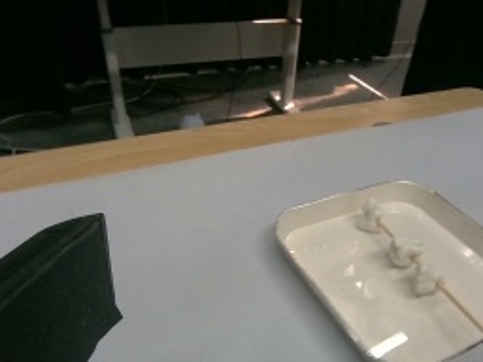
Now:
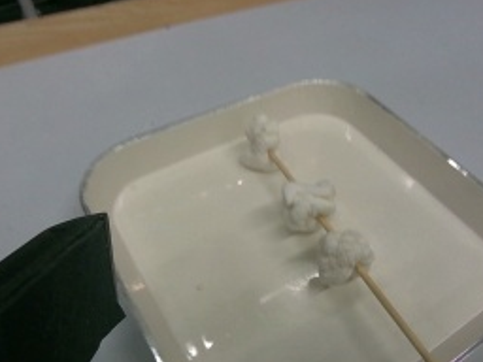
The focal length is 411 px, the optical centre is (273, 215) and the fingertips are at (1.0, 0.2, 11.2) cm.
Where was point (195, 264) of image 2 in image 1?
[339, 278]
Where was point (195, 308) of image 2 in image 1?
[343, 301]
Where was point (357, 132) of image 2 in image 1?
[428, 214]
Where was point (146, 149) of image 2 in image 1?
[305, 212]
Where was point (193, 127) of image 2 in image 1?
[330, 202]
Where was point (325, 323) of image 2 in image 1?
[419, 315]
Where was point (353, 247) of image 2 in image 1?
[437, 271]
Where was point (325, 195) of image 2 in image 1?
[417, 243]
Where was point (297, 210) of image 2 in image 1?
[401, 251]
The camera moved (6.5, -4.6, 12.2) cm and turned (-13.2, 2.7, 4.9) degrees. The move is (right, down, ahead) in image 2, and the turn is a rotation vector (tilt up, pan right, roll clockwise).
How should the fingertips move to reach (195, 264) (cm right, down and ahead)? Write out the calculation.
Same point in image 1: (339, 278)
Lens distortion: small
Without the rotation = (339, 278) rotated by (13.2, -2.7, -4.9) degrees = (320, 178)
Disparity in x = 320 - 195 = 125 px
Pixels from centre = 320 - 273 = 47 px
Depth = (focal length × move right - pixels from centre × move ahead) / disparity = (411 × 6.5 - 47 × 12.2) / 125 = (2671.5 - 573.4) / 125 = 2098.1 / 125 = 16.8 cm
Right of the camera = (x - centre x) × depth / focal length = (195 - 273) × 16.8 / 411 = -3.2 cm
Down from the camera = (y - centre y) × depth / focal length = (264 - 215) × 16.8 / 411 = 2.0 cm
Offset = (right, down, depth) - fingertips = (-3.2, 2.0, 16.8) - (1.0, 0.2, 11.2) = (-4.2, 1.8, 5.6) cm
Would closing now pinch that exact spot? no
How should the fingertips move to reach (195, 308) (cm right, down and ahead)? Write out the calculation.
Same point in image 1: (343, 301)
Lens distortion: small
Without the rotation = (343, 301) rotated by (13.2, -2.7, -4.9) degrees = (325, 200)
Disparity in x = 325 - 195 = 130 px
Pixels from centre = 325 - 273 = 52 px
Depth = (focal length × move right - pixels from centre × move ahead) / disparity = (411 × 6.5 - 52 × 12.2) / 130 = (2671.5 - 634.4) / 130 = 2037.1 / 130 = 15.7 cm
Right of the camera = (x - centre x) × depth / focal length = (195 - 273) × 15.7 / 411 = -3.0 cm
Down from the camera = (y - centre y) × depth / focal length = (308 - 215) × 15.7 / 411 = 3.6 cm
Offset = (right, down, depth) - fingertips = (-3.0, 3.6, 15.7) - (1.0, 0.2, 11.2) = (-4.0, 3.4, 4.5) cm
Would closing now pinch that exact spot? no
